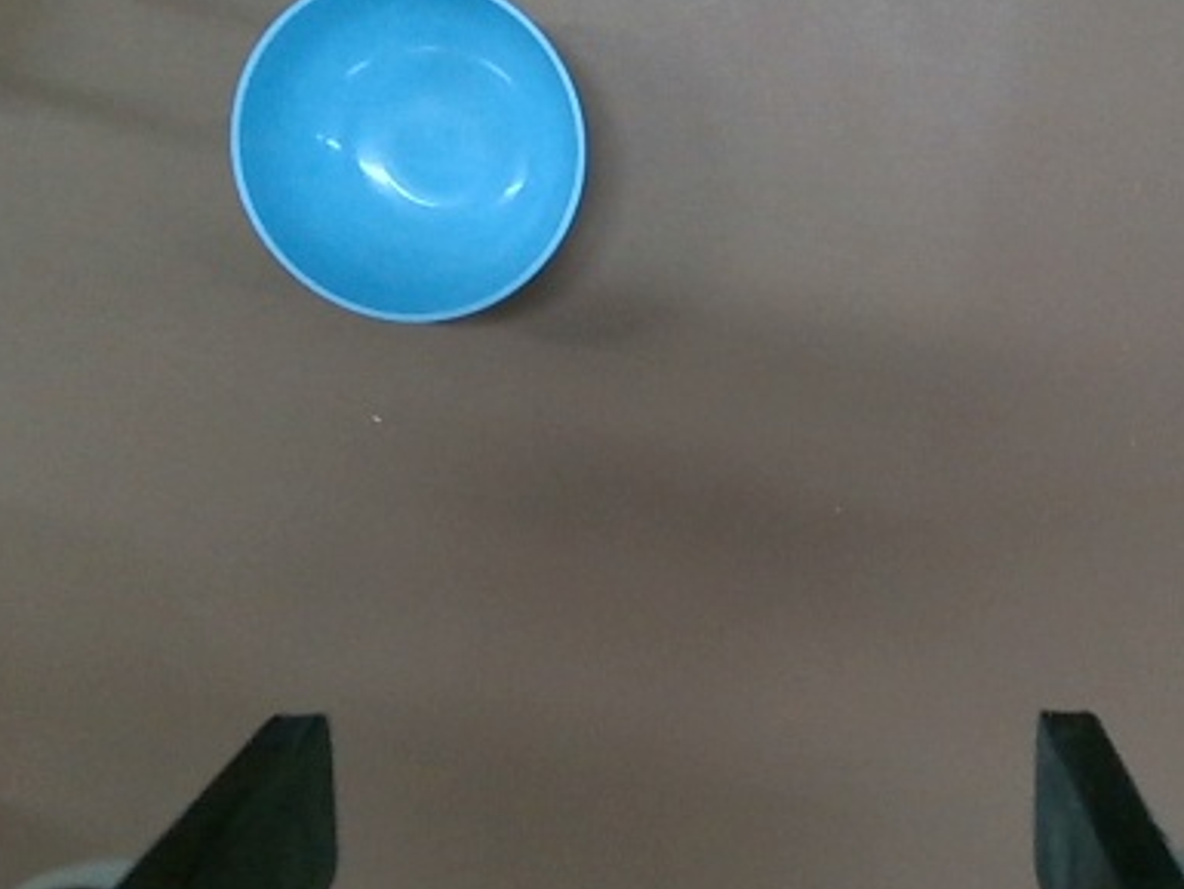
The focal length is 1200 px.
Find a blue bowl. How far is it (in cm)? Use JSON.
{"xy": [407, 118], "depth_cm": 49.2}
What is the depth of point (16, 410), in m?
0.521
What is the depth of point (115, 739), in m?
0.544
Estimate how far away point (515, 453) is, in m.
0.528
